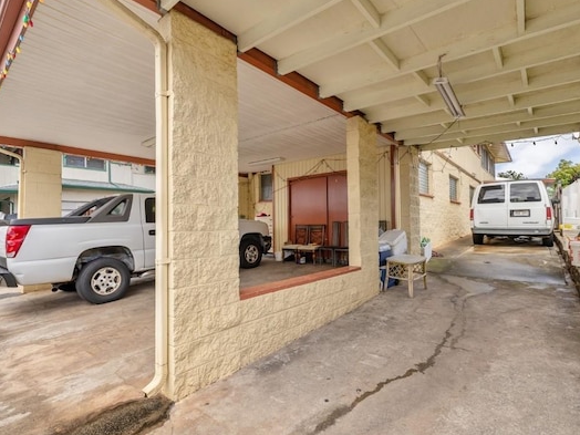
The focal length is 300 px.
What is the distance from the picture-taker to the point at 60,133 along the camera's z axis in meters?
5.24

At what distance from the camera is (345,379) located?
2.47 metres

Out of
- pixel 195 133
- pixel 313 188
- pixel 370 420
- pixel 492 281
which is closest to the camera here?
pixel 370 420

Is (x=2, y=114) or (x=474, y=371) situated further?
(x=2, y=114)

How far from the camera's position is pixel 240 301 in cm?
264

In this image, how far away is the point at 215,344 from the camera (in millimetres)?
2431

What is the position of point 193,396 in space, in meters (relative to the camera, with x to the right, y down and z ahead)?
(-0.74, 1.37, 2.24)

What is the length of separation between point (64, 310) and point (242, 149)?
466 cm

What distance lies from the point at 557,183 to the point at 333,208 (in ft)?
58.2

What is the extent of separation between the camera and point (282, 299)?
309 centimetres

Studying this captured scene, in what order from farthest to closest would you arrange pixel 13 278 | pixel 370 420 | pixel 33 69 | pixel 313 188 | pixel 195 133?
pixel 313 188 → pixel 13 278 → pixel 33 69 → pixel 195 133 → pixel 370 420

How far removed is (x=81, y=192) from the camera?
39.2 feet

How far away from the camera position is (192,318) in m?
2.27

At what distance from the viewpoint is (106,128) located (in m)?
5.16

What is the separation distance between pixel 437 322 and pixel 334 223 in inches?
172

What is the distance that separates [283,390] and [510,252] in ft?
30.4

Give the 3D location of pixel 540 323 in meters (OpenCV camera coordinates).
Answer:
(2.99, 1.27, 3.62)

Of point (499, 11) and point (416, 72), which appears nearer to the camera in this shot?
point (499, 11)

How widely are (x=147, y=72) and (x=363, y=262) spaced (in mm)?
3841

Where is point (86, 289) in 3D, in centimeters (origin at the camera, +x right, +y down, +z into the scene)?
(-304, 108, 434)

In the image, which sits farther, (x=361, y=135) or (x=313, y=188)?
(x=313, y=188)

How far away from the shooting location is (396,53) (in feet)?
10.8

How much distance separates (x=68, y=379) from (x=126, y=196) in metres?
3.25
